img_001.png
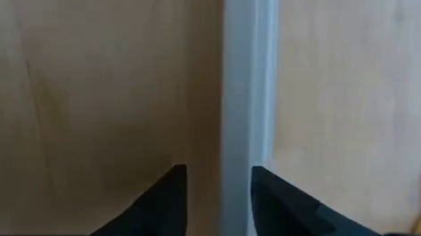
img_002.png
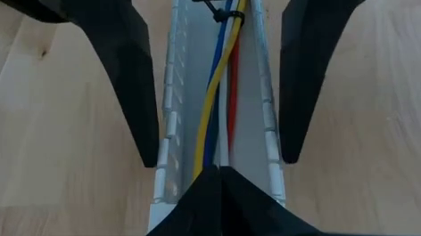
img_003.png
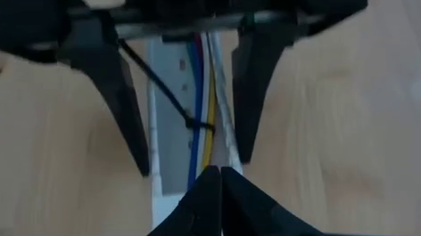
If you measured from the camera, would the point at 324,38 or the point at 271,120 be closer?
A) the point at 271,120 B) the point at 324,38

A

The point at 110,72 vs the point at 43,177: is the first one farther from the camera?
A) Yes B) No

B

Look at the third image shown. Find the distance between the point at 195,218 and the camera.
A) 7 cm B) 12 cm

A

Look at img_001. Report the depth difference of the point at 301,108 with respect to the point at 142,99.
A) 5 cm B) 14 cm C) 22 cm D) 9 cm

A

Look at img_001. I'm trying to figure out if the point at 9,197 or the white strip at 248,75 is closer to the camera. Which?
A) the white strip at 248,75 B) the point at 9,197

B

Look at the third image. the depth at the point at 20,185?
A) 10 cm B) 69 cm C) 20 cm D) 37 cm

C

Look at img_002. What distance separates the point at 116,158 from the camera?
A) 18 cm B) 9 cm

A

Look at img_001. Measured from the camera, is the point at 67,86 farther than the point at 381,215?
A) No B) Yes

A

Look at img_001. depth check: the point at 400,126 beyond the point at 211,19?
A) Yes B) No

A

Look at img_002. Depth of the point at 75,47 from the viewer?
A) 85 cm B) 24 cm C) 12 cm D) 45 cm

B

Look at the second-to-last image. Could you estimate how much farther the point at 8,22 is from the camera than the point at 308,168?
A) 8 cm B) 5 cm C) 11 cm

C

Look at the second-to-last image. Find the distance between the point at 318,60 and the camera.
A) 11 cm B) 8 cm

A

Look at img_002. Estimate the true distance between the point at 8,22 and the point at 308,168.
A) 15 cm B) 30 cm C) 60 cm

B

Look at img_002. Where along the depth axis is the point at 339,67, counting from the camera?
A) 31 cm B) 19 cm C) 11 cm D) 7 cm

B

